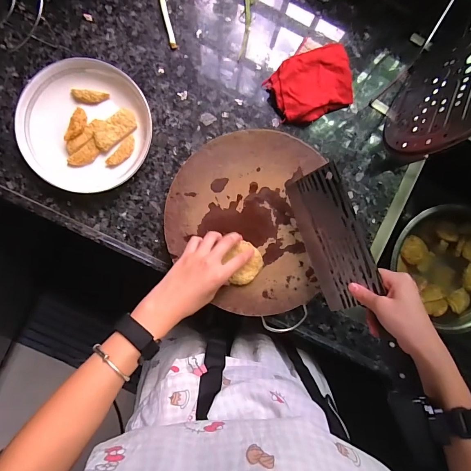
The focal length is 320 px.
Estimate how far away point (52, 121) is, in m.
0.492
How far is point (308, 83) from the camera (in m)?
0.517
